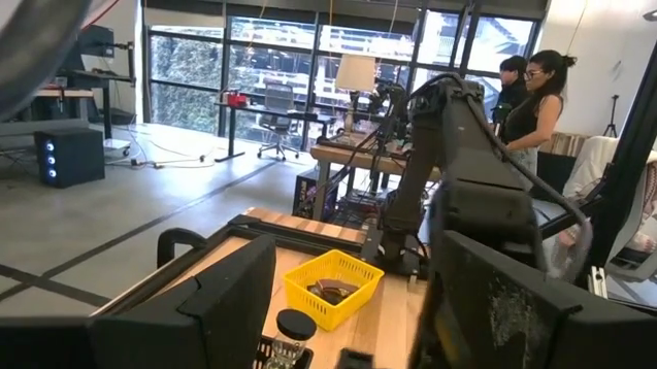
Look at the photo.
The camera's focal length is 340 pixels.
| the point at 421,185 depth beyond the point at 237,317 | 0.52 meters |
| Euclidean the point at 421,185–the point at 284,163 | 4.43 meters |
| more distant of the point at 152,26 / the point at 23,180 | The point at 152,26 |
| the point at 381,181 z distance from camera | 3.52 meters |
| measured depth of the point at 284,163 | 4.93 meters |
